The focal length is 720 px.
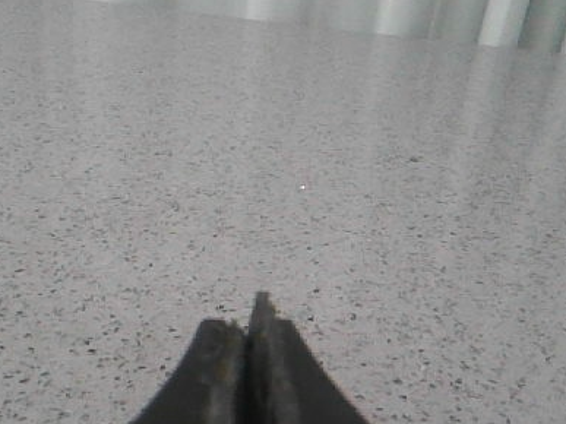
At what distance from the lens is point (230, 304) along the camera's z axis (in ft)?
0.861

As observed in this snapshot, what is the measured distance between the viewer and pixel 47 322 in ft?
0.780

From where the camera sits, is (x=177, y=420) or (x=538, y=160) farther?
(x=538, y=160)

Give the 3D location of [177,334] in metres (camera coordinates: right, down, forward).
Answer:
(-0.036, 0.041, 0.242)

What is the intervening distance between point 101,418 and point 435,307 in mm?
134

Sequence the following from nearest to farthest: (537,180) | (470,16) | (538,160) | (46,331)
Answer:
(46,331)
(537,180)
(538,160)
(470,16)

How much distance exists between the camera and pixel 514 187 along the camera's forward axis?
0.395 meters

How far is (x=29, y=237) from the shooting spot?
11.23 inches

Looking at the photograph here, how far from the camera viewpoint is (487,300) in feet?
0.942

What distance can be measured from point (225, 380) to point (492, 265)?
23.8 cm

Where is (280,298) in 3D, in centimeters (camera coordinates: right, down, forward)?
(-0.1, 3.3, 26.8)

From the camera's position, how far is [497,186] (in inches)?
15.52

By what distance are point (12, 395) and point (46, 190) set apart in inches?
5.38

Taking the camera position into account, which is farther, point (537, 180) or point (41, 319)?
point (537, 180)

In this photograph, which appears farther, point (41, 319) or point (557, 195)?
point (557, 195)

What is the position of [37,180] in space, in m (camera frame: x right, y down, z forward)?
(-0.116, -0.015, 0.333)

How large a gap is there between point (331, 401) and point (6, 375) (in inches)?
6.01

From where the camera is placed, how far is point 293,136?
1.400 feet

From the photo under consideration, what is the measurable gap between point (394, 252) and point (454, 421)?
0.334 ft

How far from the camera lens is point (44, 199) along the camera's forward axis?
0.316 metres

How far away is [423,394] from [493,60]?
50.8 centimetres

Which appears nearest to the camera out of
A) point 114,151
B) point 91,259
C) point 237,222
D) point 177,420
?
point 177,420

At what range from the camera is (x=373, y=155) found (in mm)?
415
